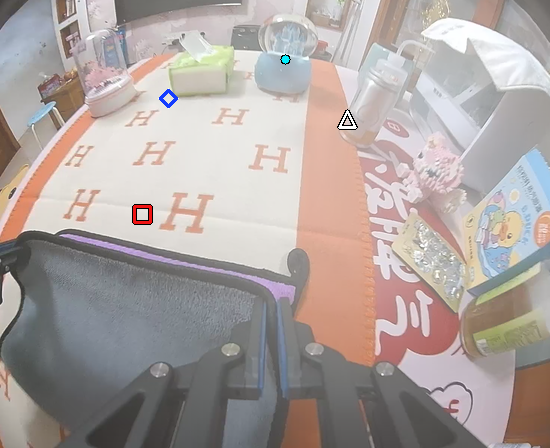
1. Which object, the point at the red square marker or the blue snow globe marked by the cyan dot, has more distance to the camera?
blue snow globe marked by the cyan dot
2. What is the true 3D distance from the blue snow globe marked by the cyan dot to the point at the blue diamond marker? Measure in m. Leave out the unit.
0.211
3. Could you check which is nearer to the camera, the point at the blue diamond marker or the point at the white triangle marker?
point at the white triangle marker
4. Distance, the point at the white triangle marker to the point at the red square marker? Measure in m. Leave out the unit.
0.285
